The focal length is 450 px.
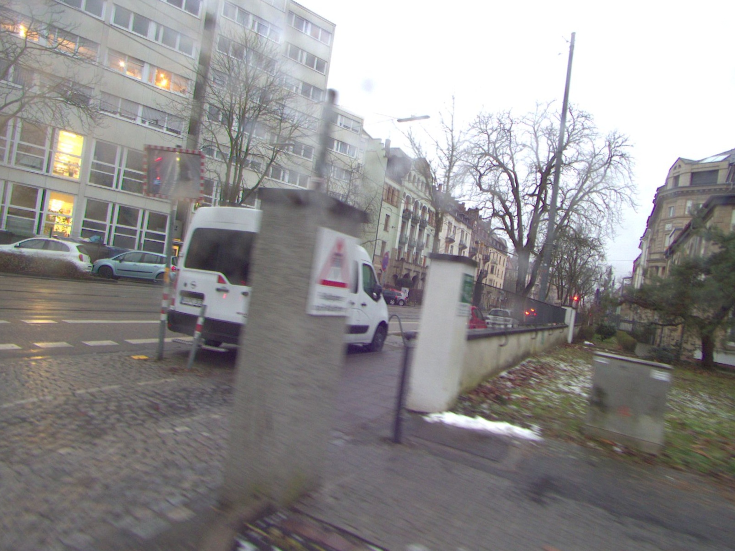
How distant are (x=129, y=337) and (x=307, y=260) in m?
7.39

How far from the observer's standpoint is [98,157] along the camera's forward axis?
34608 millimetres

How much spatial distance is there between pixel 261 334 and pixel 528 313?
7118 mm

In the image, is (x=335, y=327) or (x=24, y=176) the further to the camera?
(x=24, y=176)

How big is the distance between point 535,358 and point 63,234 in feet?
99.6

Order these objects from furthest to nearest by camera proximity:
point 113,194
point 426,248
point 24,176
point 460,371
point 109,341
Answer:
point 426,248
point 113,194
point 24,176
point 109,341
point 460,371

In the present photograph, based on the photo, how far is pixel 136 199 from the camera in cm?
3206

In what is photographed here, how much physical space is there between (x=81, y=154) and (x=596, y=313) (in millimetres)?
32539

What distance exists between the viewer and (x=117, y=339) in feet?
27.8

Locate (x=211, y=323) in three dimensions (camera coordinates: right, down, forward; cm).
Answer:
(-239, 71, 711)

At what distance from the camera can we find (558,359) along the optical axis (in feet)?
40.3

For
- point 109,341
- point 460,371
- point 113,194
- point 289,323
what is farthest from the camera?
point 113,194

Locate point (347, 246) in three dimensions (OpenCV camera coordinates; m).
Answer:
(-0.12, -0.18, 3.00)

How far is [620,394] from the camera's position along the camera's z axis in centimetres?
494

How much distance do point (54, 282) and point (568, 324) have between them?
2180 centimetres

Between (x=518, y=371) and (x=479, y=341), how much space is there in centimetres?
302

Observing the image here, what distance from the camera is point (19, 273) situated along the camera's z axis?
17.5m

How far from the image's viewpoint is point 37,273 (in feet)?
59.3

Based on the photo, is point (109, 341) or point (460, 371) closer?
point (460, 371)

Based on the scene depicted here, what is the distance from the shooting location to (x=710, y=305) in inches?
581

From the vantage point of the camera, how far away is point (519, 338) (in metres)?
9.70

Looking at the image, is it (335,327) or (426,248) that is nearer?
(335,327)

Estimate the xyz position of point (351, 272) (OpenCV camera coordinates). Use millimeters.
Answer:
(-101, -16, 3075)
